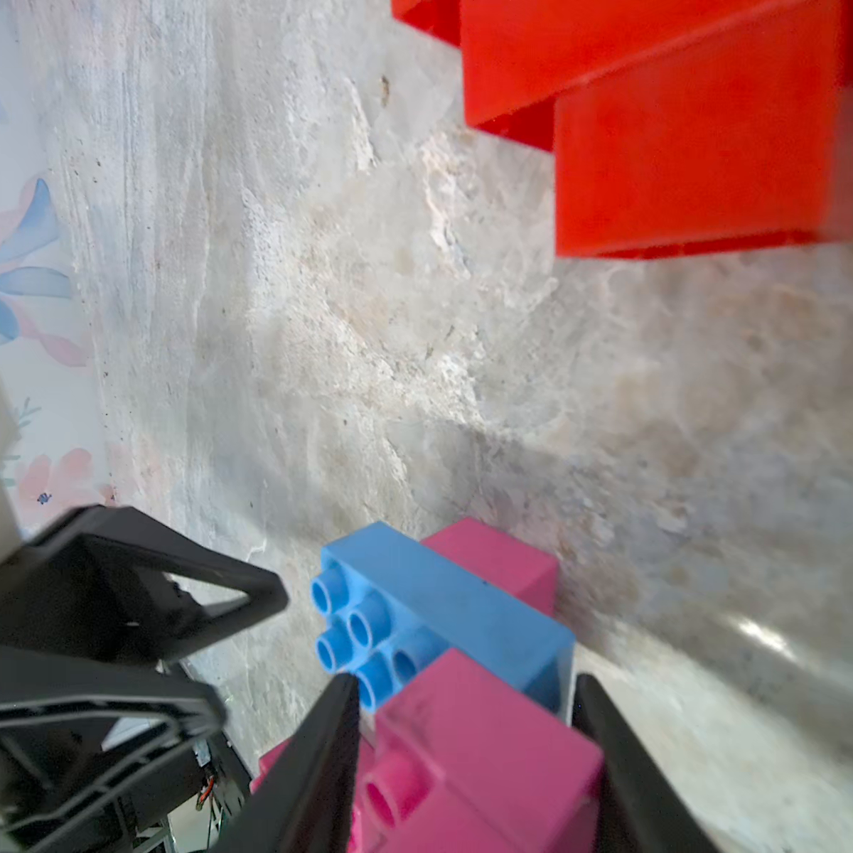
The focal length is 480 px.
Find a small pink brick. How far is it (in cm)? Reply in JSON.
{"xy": [481, 549], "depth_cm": 12.3}
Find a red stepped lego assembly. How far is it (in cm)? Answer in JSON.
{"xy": [694, 108], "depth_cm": 5.3}
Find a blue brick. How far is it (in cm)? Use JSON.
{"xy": [405, 605], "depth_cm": 10.1}
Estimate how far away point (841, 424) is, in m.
0.075
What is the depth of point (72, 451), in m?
0.555
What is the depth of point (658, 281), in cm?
8.9
